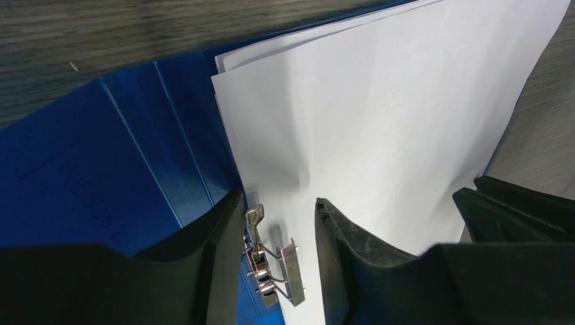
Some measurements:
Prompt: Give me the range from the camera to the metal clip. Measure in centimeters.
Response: 18.1

